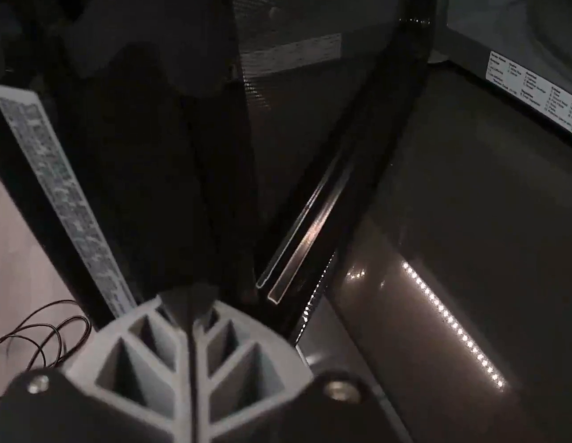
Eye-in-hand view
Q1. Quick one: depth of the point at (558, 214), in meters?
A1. 0.308

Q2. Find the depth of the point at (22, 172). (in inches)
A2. 3.8

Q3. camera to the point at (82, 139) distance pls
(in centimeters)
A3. 8.8

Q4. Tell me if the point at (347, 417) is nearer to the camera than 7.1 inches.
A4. Yes

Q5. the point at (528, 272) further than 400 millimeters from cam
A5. No

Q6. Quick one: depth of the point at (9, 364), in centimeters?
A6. 113.1

